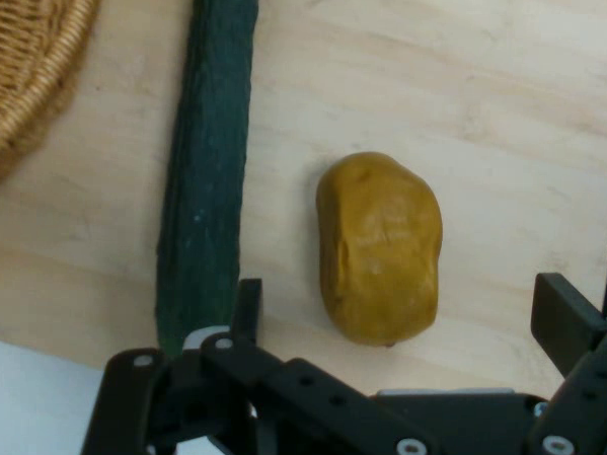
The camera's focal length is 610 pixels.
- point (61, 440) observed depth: 29.5 centimetres
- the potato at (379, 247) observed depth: 28.0 centimetres
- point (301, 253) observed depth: 32.2 centimetres
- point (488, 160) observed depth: 34.1 centimetres
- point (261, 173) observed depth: 33.0 centimetres
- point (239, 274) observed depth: 31.7 centimetres
